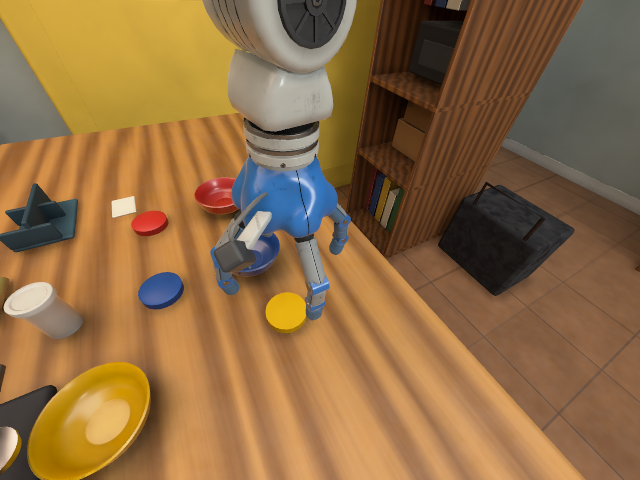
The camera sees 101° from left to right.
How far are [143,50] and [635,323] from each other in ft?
7.998

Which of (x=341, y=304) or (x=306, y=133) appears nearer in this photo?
(x=306, y=133)

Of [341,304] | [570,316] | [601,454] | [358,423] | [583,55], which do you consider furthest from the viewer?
[583,55]

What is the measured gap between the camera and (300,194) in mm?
221

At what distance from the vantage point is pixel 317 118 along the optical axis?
0.191 metres

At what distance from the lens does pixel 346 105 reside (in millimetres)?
1515

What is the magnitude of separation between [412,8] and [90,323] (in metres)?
1.382

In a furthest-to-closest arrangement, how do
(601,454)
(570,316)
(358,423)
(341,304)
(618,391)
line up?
1. (570,316)
2. (618,391)
3. (601,454)
4. (341,304)
5. (358,423)

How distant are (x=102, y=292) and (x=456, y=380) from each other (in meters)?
0.560

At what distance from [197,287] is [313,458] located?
30.1 cm

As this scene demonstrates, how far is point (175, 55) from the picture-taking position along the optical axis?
1.014 meters

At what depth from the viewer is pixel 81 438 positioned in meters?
0.298

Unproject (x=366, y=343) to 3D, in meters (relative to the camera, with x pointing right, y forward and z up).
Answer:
(0.070, 0.401, -0.156)

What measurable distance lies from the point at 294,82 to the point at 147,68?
1183 millimetres

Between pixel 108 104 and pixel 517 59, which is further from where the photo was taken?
pixel 108 104

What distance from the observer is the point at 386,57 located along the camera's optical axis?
1105 millimetres

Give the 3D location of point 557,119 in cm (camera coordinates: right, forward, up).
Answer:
(191.1, 214.4, 97.0)

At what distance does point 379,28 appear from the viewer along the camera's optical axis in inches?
39.89

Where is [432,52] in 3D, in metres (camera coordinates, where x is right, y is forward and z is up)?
(0.420, 0.995, 0.700)

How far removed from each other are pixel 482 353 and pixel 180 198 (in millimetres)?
1281

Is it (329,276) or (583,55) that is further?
(583,55)

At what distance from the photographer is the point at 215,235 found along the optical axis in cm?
53.8

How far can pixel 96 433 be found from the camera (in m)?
0.303
